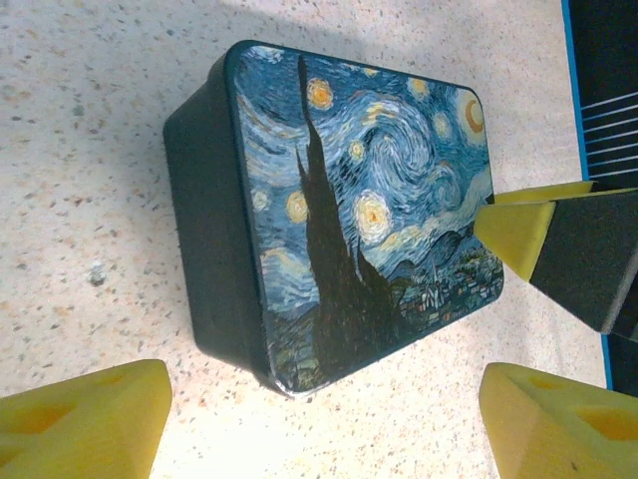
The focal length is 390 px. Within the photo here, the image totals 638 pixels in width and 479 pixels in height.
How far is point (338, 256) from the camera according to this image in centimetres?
15.4

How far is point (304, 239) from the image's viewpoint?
0.472ft

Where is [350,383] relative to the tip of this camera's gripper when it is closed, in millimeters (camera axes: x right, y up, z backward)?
(19, -60, -160)

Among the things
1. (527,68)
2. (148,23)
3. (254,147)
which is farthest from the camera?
(527,68)

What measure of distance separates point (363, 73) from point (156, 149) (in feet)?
0.339

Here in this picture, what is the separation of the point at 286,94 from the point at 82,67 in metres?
0.097

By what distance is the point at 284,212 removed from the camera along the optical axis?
0.139 metres

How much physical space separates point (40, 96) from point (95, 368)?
11.5 cm

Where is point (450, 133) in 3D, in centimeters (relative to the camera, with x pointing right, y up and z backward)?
(7.2, 5.8, -21.1)

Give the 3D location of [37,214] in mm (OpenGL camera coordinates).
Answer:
(-113, 10, -154)

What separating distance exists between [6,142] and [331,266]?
0.135 meters

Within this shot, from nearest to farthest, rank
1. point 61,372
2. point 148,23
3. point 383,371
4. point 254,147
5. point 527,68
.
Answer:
point 254,147 → point 61,372 → point 148,23 → point 383,371 → point 527,68

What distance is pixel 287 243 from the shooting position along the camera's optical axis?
0.139 metres

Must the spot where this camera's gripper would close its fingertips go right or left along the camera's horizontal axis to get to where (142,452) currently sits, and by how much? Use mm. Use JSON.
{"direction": "left", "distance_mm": 39}

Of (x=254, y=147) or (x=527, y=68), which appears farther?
(x=527, y=68)

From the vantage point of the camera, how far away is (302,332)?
0.141 m

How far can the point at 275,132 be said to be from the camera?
139 millimetres

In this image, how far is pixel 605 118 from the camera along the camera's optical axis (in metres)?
0.597

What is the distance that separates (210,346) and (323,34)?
0.211 m

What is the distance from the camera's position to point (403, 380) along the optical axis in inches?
11.27

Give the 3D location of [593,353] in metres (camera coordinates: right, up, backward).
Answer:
(0.394, -0.164, -0.550)

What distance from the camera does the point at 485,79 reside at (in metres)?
0.402

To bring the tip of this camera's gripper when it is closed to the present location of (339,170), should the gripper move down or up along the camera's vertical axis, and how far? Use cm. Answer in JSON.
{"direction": "up", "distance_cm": 6.2}

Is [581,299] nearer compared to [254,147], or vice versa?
[254,147]

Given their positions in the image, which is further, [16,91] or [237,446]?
[237,446]

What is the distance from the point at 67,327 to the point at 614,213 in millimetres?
221

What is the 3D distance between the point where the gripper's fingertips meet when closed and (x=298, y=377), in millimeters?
49
